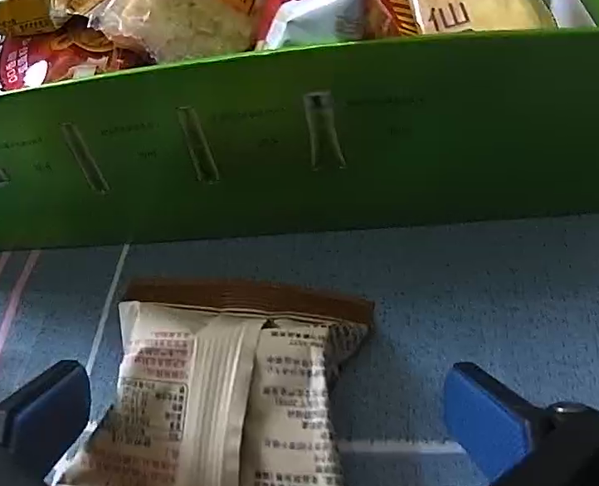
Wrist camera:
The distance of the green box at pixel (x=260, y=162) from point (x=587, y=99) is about 94 mm.
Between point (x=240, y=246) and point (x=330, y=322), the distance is 50 mm.
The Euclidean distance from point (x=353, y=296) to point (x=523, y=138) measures 68 mm.
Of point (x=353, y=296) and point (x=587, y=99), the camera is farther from point (x=353, y=296).
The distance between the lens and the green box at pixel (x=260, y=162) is 176 mm.
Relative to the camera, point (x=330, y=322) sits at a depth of 164 mm.
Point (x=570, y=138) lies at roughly 162 mm from the camera.
